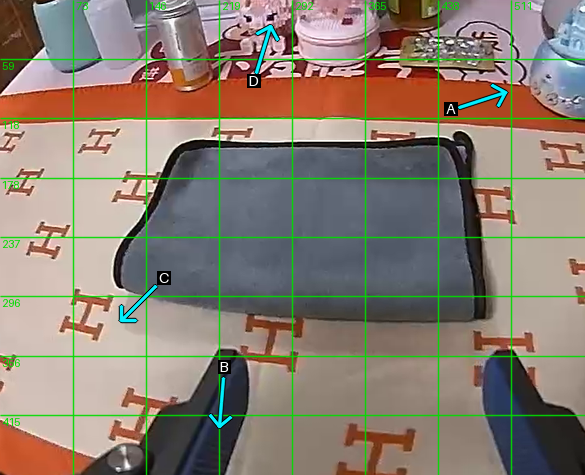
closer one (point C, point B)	point B
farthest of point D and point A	point D
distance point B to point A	52.5 centimeters
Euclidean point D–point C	41.1 centimeters
